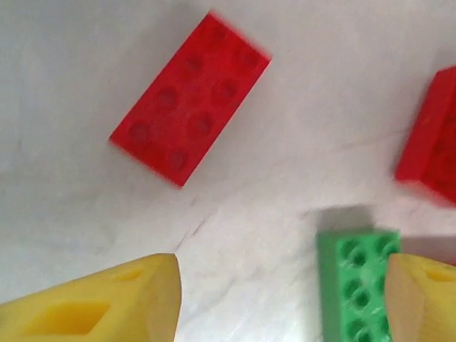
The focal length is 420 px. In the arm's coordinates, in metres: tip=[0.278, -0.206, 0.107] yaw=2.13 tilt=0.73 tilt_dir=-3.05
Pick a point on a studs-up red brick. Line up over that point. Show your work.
Studs-up red brick: pixel (177, 118)
Spot straight below the gripper: (201, 241)
Gap right in the picture: about -0.015 m
Gap up in the picture: about 0.046 m
Picture right, in the arm's axes = (cos(yaw), sin(yaw)) = (cos(2.13), sin(2.13)) = (-0.531, 0.848)
Picture up, in the arm's axes = (-sin(yaw), cos(yaw)) = (-0.848, -0.531)
Move = gap right * picture right + gap up * picture up = -0.015 * (-0.531, 0.848) + 0.046 * (-0.848, -0.531) = (-0.031, -0.037) m
New position = tip + move = (0.278, -0.206) + (-0.031, -0.037) = (0.247, -0.243) m
Length of the move = sqrt((-0.031)^2 + (-0.037)^2) = 0.048 m
Lined up already (within 0.02 m)? 0.048 >= 0.02, so no
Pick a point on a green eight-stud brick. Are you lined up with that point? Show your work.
Green eight-stud brick: pixel (354, 257)
Spot straight below the gripper: (201, 241)
Gap right in the picture: about 0.059 m
Gap up in the picture: about -0.007 m
Picture right, in the arm's axes = (cos(yaw), sin(yaw)) = (cos(2.13), sin(2.13)) = (-0.531, 0.848)
Picture up, in the arm's axes = (-sin(yaw), cos(yaw)) = (-0.848, -0.531)
Move = gap right * picture right + gap up * picture up = 0.059 * (-0.531, 0.848) + (-0.007) * (-0.848, -0.531) = (-0.025, 0.054) m
New position = tip + move = (0.278, -0.206) + (-0.025, 0.054) = (0.253, -0.152) m
Length of the move = sqrt((-0.025)^2 + 0.054^2) = 0.060 m
Lined up (within 0.02 m)? 0.060 >= 0.02, so no
